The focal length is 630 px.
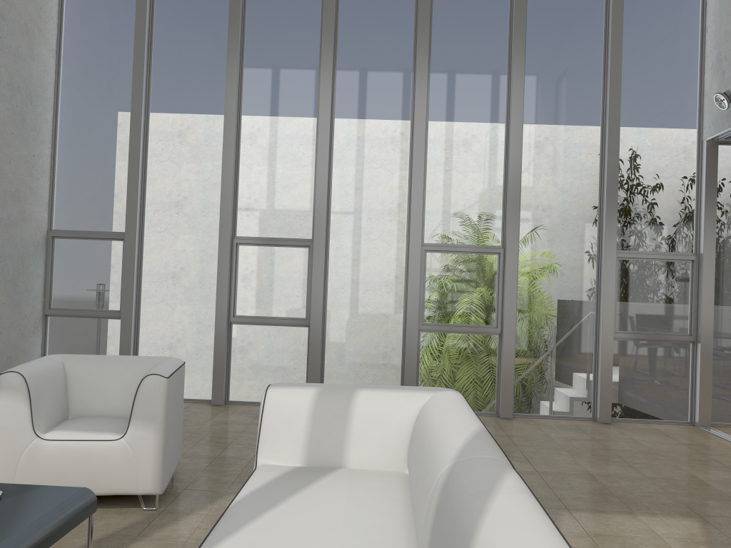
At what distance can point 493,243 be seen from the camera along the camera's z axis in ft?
20.0

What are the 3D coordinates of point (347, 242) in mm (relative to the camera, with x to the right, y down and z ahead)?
(-177, -308, 6142)

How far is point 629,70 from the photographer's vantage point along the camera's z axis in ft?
20.0

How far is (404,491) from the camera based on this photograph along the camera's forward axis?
8.22 feet

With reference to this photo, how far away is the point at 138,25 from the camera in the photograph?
6.14m

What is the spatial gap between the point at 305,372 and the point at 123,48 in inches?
144

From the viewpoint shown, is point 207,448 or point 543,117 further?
point 543,117

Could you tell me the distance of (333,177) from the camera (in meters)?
6.16

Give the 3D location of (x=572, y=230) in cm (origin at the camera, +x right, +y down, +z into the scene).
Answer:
(199, -42, 607)

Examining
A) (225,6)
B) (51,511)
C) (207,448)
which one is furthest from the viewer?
(225,6)

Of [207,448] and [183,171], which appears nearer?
[207,448]

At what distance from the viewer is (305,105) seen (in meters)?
6.19

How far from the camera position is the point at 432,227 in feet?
20.1

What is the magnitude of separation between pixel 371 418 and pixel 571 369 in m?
3.73

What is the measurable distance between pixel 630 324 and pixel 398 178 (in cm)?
262

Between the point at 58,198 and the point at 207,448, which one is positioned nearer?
the point at 207,448

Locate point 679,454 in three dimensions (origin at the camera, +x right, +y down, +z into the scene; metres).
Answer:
(2.40, 1.38, 4.84)

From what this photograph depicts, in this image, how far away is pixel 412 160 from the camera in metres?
6.11

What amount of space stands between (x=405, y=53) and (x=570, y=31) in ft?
5.26

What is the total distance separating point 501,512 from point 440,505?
288 mm

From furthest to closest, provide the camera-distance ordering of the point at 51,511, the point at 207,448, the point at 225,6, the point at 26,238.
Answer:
the point at 225,6
the point at 26,238
the point at 207,448
the point at 51,511

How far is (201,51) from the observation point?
6.23 metres

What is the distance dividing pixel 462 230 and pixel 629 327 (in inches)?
71.9
